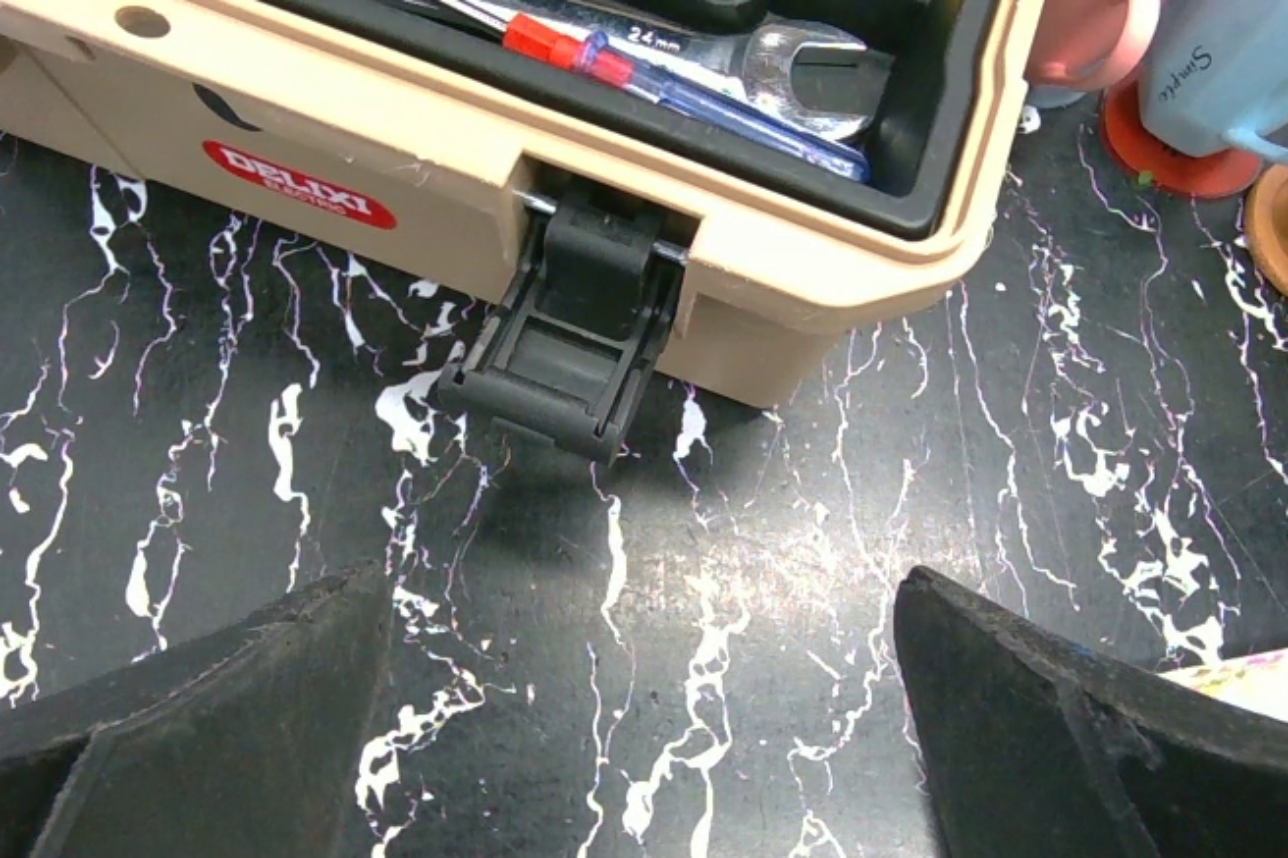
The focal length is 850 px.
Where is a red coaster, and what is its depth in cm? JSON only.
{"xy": [1210, 177], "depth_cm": 42.9}
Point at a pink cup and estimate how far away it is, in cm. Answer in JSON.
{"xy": [1076, 53], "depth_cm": 37.6}
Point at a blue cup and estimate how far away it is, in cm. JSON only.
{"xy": [1249, 57], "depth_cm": 35.9}
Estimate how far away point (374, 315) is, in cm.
38.4
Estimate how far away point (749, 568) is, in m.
0.370
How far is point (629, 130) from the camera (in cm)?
22.5
